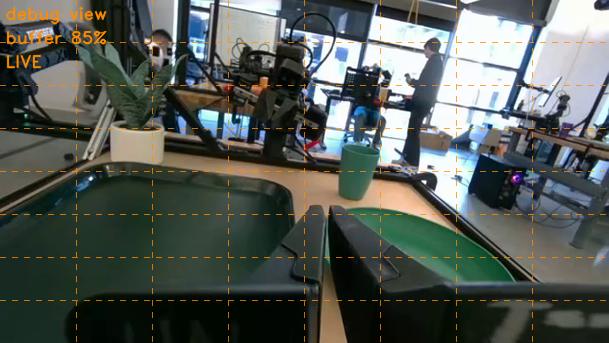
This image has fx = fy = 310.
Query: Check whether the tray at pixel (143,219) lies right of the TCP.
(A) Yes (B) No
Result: B
